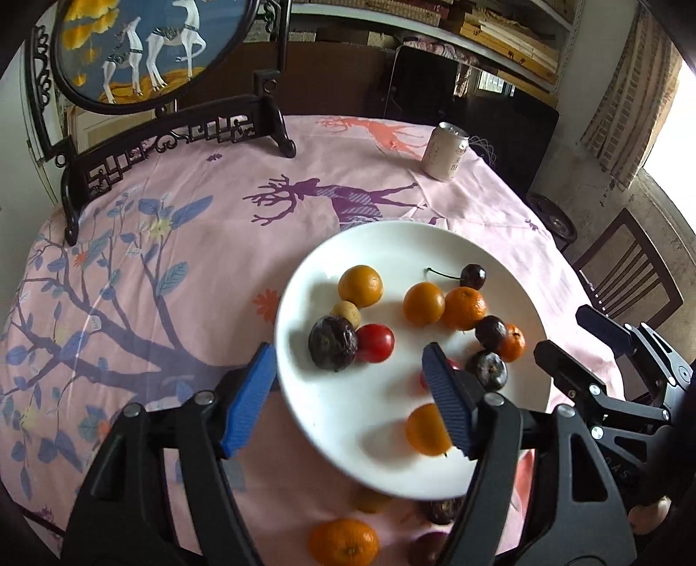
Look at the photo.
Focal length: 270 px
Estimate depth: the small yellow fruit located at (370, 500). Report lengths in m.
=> Somewhere near 0.131 m.
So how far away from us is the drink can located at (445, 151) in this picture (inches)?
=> 14.7 in from the camera.
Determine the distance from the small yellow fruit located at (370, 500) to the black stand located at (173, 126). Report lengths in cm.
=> It's about 48.6 cm.
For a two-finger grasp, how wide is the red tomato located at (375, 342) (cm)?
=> That'd be about 2.8 cm.
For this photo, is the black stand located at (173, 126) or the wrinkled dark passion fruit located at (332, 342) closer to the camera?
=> Looks like the wrinkled dark passion fruit.
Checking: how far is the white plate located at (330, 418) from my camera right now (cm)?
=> I'd say 16.6 cm.
